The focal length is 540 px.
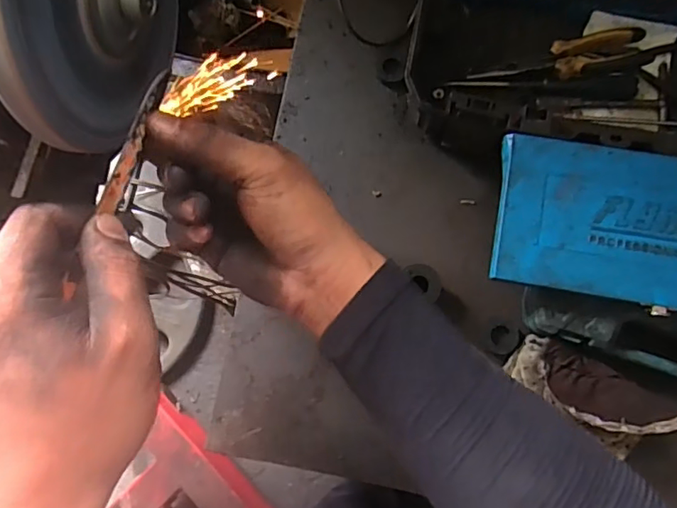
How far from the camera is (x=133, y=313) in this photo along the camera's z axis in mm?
242

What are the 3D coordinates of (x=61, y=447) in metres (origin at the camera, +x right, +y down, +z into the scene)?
(-0.111, 0.078, 0.224)

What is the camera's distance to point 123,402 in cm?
23.6

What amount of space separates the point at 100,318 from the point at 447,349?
191mm

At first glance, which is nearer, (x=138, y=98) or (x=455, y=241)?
(x=138, y=98)

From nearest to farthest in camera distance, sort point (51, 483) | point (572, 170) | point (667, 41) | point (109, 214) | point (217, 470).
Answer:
point (51, 483) < point (109, 214) < point (572, 170) < point (667, 41) < point (217, 470)

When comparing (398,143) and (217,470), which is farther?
(217,470)

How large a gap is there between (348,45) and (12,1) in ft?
1.674

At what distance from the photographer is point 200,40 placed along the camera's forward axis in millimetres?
1129

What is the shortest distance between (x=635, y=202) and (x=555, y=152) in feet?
0.298

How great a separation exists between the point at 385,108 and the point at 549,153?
20.5 centimetres

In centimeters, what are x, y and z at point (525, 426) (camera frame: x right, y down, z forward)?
(10.9, 10.1, 31.6)

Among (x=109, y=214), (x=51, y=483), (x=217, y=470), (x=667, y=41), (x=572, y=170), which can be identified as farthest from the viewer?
(x=217, y=470)

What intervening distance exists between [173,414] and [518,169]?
996 millimetres

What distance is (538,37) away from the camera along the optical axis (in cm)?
62.8

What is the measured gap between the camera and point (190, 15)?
1145mm

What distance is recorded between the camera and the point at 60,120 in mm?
233

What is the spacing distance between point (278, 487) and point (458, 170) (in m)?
1.025

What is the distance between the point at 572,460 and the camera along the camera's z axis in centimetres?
30.6

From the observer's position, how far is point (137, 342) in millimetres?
239

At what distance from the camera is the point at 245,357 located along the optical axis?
623 millimetres

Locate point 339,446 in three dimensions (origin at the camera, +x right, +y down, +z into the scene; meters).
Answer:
(0.002, 0.213, 0.606)

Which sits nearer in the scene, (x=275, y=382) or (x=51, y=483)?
(x=51, y=483)
